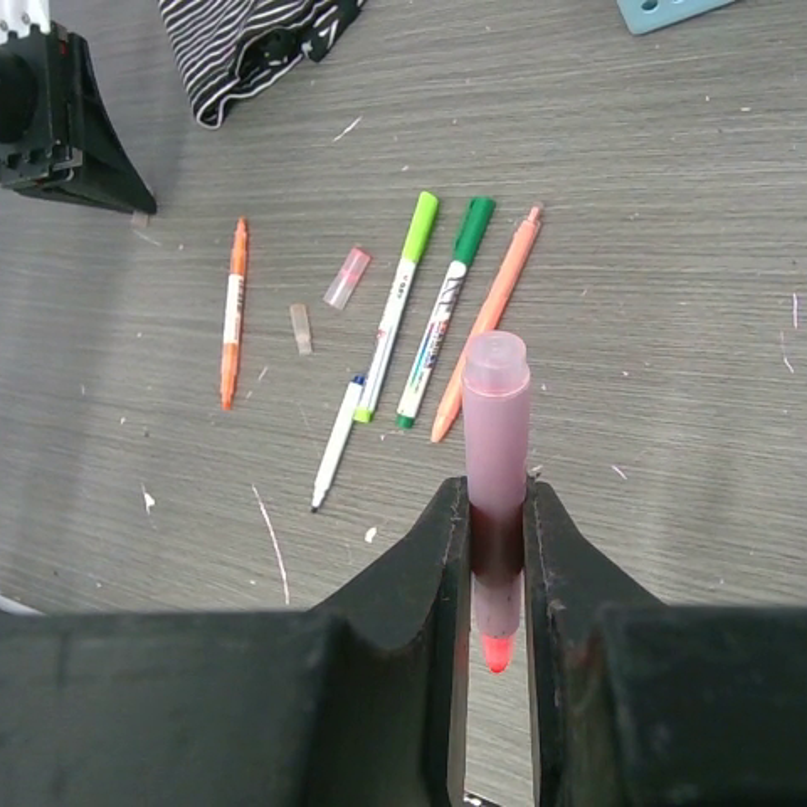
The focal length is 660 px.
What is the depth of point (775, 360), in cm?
31.1
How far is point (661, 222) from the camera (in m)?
0.344
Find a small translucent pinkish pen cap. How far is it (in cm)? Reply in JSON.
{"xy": [353, 268], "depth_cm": 42.0}
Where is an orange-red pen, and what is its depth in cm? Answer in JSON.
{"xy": [234, 301], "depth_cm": 44.9}
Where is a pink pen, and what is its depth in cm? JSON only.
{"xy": [496, 370], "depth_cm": 10.6}
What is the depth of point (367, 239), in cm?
42.1
